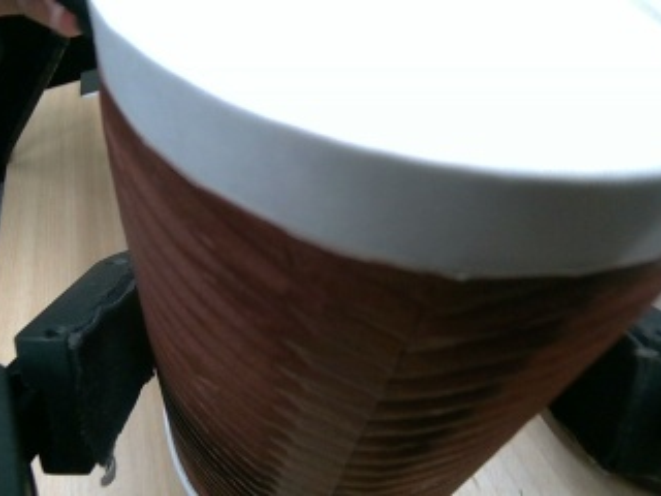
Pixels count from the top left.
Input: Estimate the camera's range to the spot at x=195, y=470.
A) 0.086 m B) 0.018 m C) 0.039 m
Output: A
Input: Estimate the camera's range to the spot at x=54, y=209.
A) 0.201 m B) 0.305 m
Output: B
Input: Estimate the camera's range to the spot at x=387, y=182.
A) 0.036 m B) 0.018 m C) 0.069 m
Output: A
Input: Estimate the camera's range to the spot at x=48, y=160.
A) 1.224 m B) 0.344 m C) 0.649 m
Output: B
